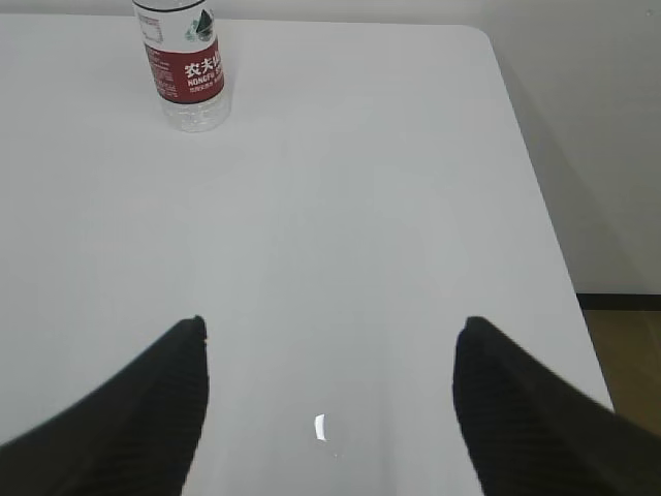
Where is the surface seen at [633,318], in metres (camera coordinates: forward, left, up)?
(1.174, -0.691, -0.205)

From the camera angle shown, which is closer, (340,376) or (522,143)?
(340,376)

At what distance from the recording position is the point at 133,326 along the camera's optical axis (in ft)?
1.186

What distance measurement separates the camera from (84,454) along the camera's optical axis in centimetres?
6.8

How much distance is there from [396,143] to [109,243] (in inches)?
10.67

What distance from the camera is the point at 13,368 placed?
0.339 meters

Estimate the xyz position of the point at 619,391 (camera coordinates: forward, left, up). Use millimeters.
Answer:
(1070, -599, -338)

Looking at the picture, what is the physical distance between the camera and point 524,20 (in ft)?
2.065

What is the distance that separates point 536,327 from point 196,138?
339mm

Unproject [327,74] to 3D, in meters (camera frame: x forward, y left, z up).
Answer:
(0.557, 0.005, 0.170)

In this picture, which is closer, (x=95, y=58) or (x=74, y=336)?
(x=74, y=336)

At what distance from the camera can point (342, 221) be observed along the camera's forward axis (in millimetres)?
428

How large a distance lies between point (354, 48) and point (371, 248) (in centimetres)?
28.8

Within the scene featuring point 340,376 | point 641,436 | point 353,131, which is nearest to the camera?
point 641,436

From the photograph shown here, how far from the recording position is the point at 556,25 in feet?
2.072

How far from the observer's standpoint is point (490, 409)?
3.87 inches

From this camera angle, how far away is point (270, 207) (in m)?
0.435

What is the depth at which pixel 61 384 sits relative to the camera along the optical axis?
13.15 inches

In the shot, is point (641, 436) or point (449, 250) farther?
point (449, 250)

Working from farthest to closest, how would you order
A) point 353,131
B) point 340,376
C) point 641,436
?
point 353,131, point 340,376, point 641,436

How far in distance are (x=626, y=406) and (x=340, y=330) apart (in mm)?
956

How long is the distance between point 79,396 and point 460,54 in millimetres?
511

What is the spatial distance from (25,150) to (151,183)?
0.410 feet
